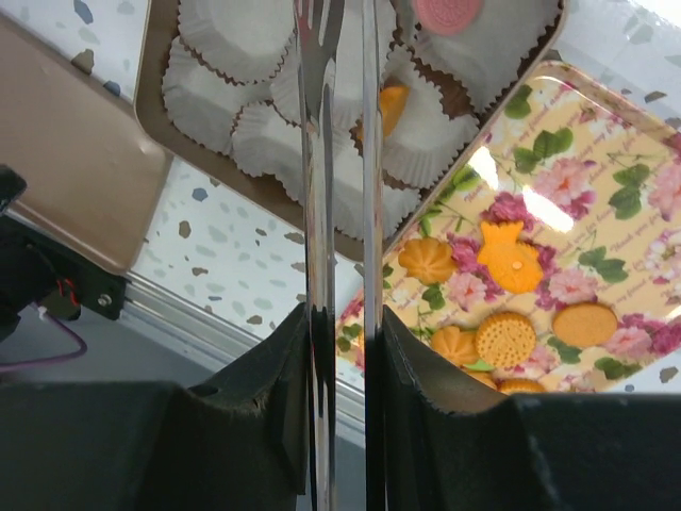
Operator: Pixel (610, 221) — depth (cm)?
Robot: 27.2
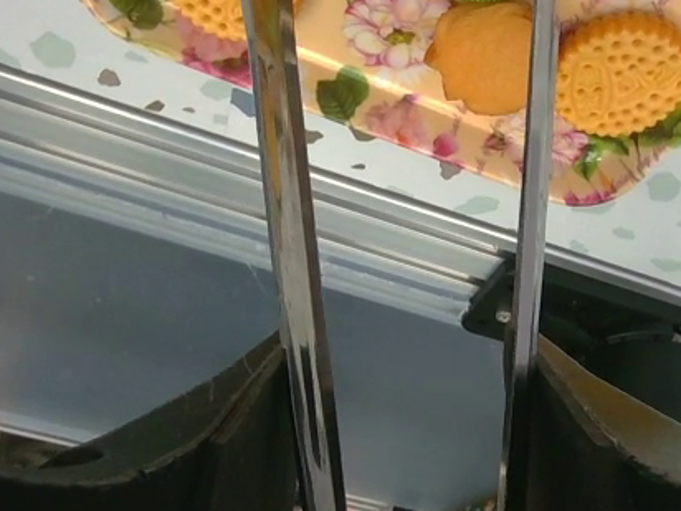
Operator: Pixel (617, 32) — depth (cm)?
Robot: 19.5
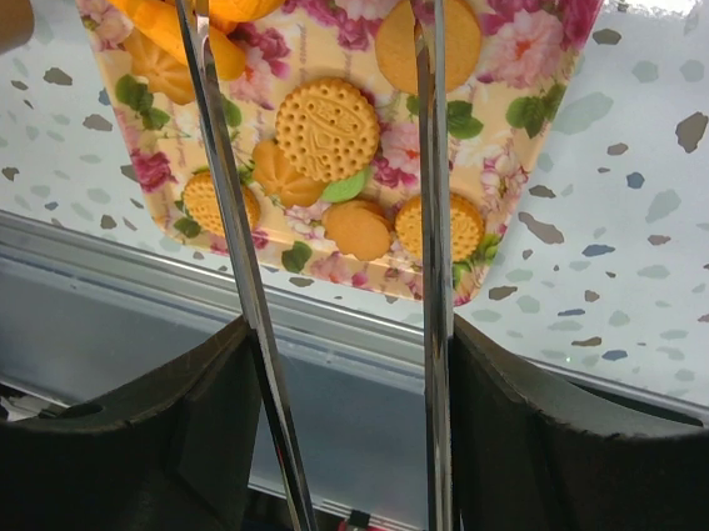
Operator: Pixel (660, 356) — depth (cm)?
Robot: 32.3
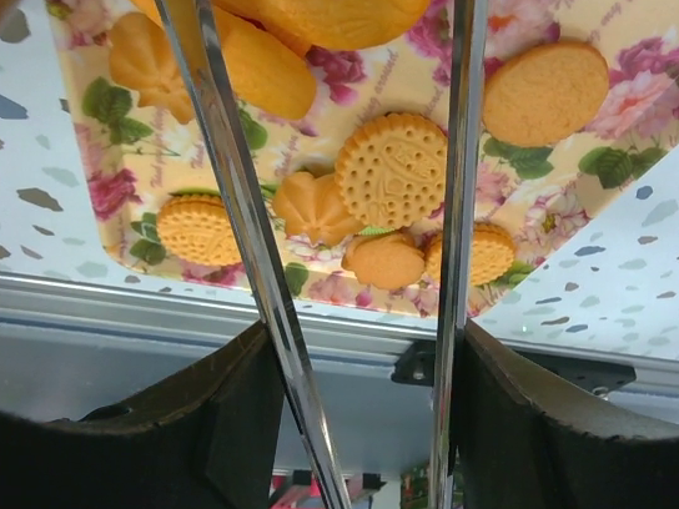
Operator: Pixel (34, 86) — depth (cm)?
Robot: 19.1
